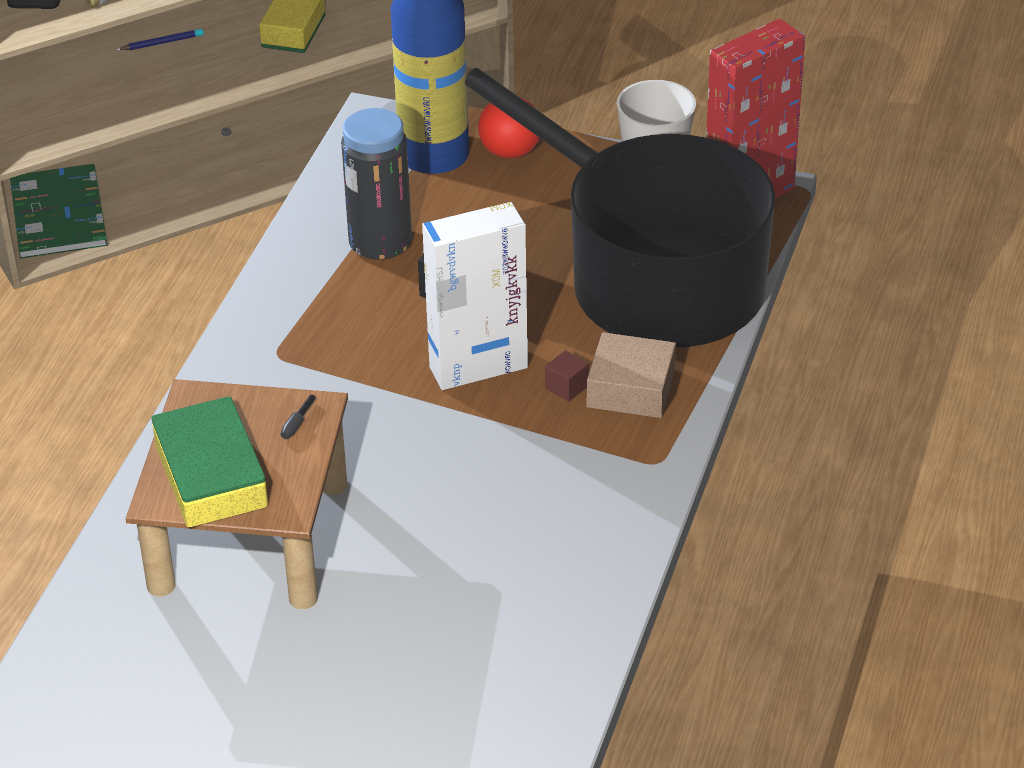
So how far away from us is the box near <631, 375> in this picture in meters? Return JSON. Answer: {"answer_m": 2.47}
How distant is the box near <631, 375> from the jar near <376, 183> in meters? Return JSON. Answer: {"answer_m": 0.34}
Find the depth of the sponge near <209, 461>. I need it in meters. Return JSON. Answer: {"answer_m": 2.24}
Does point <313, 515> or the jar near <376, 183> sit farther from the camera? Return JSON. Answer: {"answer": "jar near <376, 183>"}
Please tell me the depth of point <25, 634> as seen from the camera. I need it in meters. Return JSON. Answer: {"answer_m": 2.28}
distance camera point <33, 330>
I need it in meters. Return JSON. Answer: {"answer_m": 3.54}
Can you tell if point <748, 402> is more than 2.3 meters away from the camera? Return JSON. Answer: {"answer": true}
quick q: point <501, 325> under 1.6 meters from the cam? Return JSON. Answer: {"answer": false}
